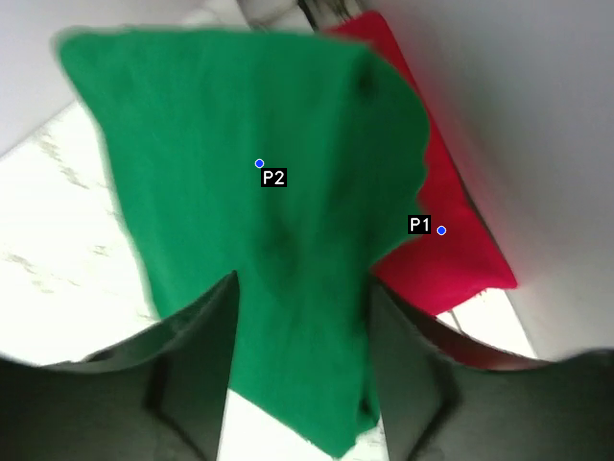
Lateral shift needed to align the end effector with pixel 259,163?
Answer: Left by 1.8 cm.
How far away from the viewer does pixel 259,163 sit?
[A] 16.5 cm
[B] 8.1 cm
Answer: A
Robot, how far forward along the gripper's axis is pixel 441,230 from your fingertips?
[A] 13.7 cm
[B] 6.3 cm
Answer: B
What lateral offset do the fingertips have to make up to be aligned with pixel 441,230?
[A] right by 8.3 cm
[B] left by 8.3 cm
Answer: A
